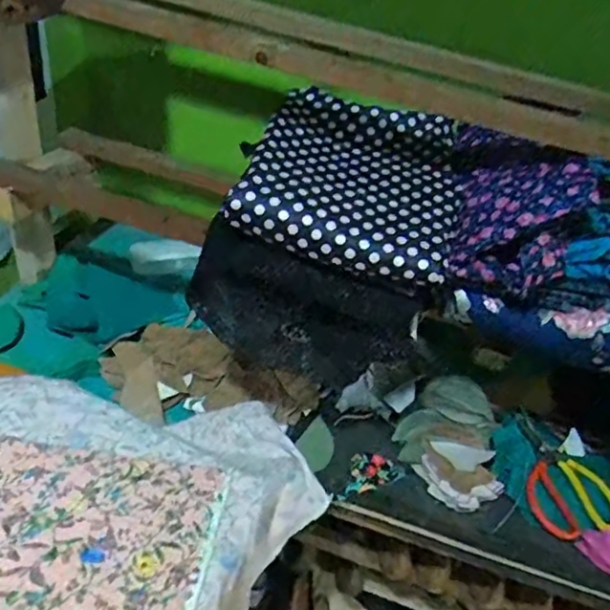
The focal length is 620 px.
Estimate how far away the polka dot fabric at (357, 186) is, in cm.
69.9
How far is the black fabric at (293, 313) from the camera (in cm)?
69.7
